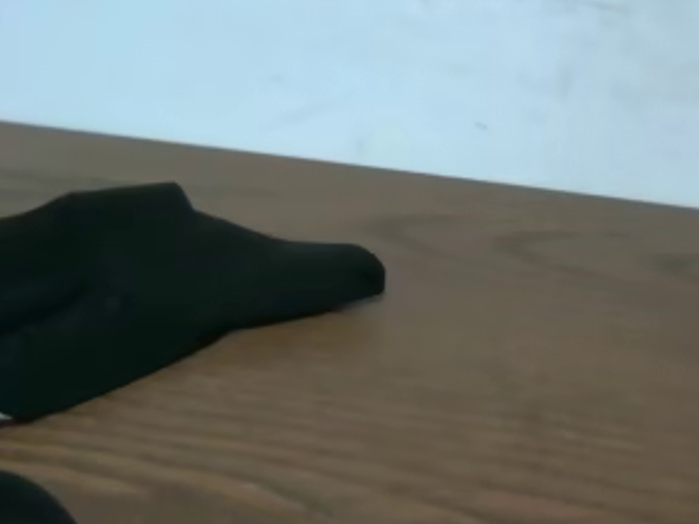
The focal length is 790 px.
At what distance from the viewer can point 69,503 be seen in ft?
1.060

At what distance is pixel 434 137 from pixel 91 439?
0.347 metres

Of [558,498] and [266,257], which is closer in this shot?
[558,498]

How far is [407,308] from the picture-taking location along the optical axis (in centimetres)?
45.5

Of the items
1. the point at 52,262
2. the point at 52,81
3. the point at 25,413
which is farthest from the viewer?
the point at 52,81

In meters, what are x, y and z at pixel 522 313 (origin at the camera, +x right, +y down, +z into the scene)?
(0.102, 0.030, 0.455)

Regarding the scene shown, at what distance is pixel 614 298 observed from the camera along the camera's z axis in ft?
1.554

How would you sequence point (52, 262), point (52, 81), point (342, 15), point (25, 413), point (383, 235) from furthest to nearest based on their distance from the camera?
point (52, 81) > point (342, 15) > point (383, 235) > point (52, 262) > point (25, 413)

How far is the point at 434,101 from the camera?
0.589 m

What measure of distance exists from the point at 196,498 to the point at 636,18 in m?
0.427

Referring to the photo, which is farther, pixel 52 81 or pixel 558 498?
pixel 52 81

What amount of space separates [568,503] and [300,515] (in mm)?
113

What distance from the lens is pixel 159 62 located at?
61.0cm

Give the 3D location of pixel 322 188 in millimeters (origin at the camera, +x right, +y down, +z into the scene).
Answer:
(-16, -52, 586)

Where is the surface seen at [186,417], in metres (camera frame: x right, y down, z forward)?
(-0.071, 0.070, 0.368)

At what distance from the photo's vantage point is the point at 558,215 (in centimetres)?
57.0

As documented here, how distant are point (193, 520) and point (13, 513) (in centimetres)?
6.1

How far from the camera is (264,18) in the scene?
581mm

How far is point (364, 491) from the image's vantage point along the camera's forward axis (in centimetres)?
33.1

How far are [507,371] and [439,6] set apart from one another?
27.9 centimetres

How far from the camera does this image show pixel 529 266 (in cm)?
50.2

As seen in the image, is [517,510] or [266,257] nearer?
[517,510]

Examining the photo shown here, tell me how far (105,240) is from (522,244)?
256mm
